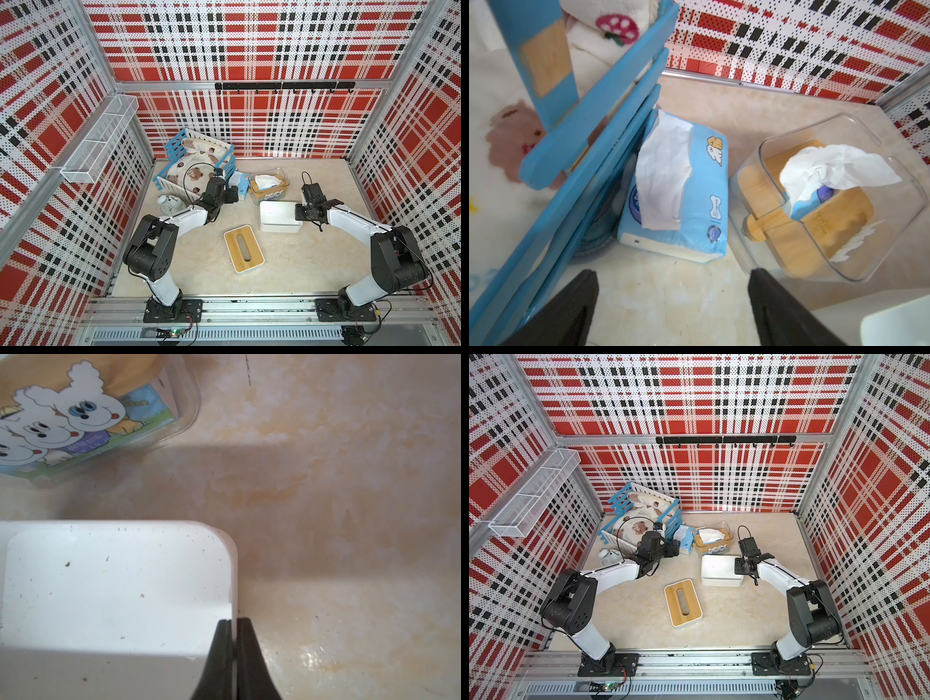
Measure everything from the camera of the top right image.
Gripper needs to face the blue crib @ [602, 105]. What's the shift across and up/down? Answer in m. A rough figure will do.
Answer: 0.04 to the left; 0.07 up
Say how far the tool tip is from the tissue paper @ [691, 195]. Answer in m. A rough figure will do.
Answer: 0.09
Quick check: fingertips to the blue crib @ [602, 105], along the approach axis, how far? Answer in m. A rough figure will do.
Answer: 0.05
